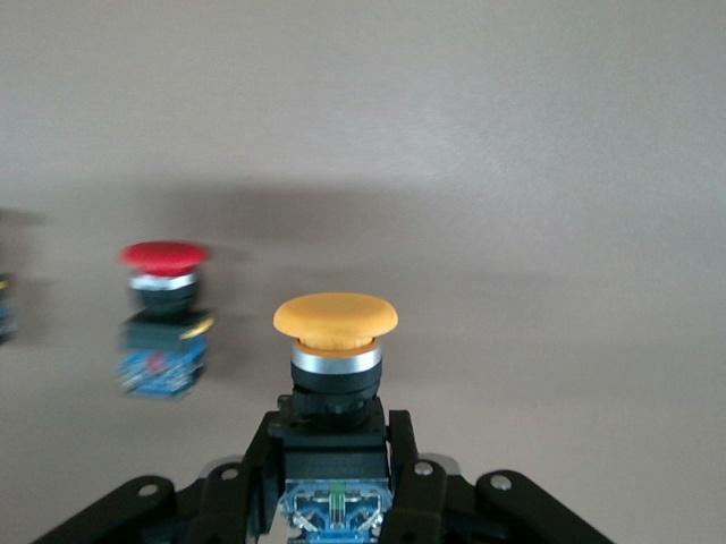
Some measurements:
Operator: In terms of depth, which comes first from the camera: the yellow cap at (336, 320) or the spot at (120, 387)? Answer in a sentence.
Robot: The yellow cap at (336, 320) is nearer.
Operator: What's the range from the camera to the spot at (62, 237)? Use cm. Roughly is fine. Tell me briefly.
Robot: Estimated at 24cm.
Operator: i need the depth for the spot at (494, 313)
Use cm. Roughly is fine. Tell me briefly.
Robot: 25cm, roughly.
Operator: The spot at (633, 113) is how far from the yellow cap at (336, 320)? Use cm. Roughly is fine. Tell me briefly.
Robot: About 20cm apart.
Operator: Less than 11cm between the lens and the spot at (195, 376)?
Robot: No
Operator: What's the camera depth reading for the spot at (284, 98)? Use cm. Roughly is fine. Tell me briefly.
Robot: About 23cm from the camera.
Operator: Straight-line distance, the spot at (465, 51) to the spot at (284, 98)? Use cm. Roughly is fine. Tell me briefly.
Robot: ~10cm
